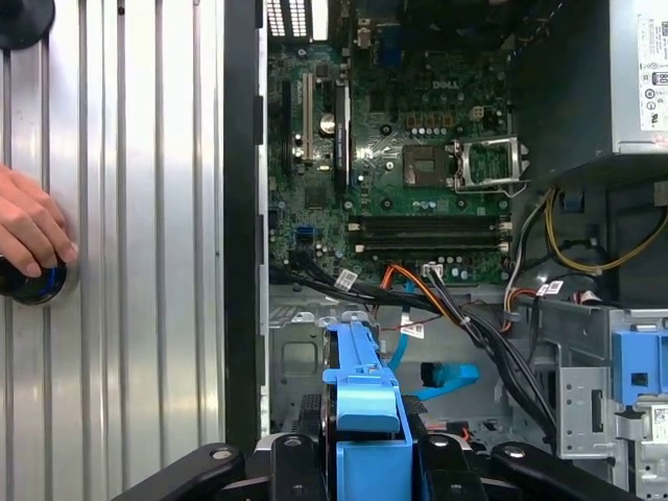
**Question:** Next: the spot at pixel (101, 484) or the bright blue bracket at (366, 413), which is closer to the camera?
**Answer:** The bright blue bracket at (366, 413).

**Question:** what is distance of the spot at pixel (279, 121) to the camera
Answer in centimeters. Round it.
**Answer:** 41 cm.

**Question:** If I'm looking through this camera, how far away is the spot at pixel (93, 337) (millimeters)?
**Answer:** 425 mm.

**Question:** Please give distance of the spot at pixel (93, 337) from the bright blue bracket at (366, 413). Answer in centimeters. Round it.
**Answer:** 40 cm.

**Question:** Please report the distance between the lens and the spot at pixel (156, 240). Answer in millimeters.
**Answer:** 426 mm.

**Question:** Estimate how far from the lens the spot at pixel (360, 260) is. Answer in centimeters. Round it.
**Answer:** 41 cm.

